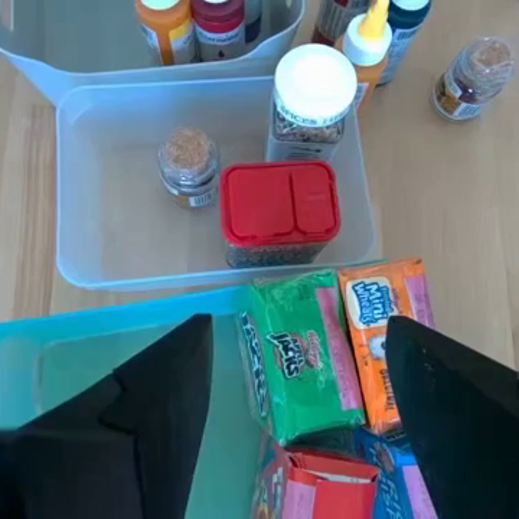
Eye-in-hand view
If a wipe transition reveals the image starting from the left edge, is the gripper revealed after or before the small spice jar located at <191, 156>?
after
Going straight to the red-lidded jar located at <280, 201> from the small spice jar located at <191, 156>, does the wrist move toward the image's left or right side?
right
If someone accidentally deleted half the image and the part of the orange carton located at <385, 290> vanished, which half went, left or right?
right
